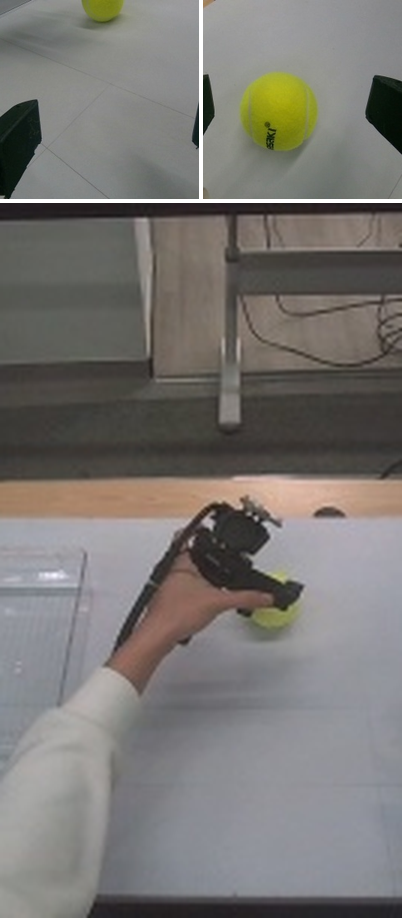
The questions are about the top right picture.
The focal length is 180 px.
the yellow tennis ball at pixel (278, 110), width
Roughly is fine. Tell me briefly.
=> 6 centimetres wide.
